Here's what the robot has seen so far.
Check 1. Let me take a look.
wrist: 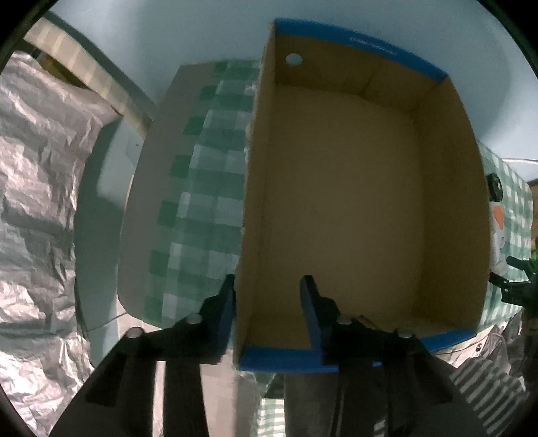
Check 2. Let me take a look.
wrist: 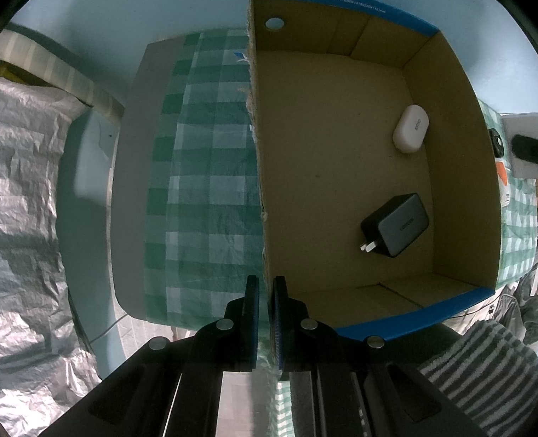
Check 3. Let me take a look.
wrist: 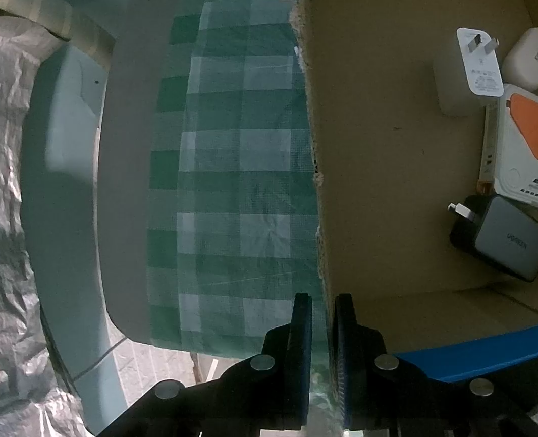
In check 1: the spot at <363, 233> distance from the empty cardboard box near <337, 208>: 4.3 cm.
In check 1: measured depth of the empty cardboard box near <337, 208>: 22.3 cm.
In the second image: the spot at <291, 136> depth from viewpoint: 22.1 cm.
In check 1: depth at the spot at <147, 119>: 32.4 cm.
